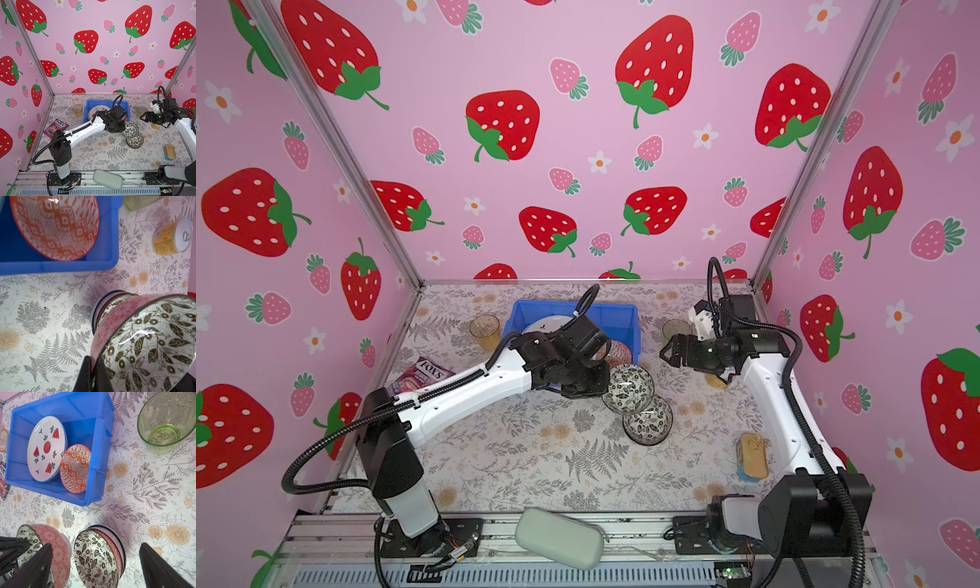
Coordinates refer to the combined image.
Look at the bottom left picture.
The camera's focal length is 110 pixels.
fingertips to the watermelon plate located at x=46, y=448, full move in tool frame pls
Left by 16.5 centimeters / up by 3.0 centimeters / forward by 33.8 centimeters

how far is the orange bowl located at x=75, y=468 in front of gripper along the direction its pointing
25.9 centimeters

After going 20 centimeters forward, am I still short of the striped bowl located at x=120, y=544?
No

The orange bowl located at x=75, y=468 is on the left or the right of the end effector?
Left

